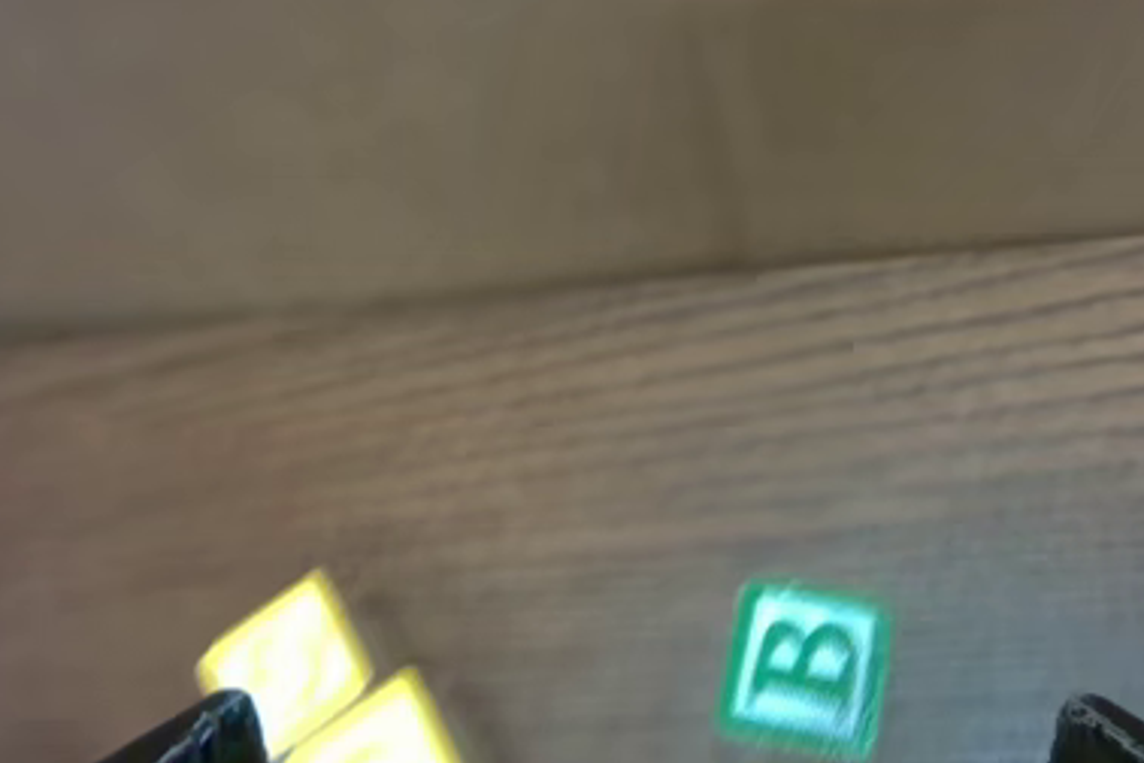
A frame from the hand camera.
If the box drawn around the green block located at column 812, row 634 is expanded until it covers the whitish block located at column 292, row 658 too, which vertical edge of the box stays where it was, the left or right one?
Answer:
Right.
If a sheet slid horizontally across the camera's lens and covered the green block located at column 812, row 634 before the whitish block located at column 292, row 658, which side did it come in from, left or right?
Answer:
Right.
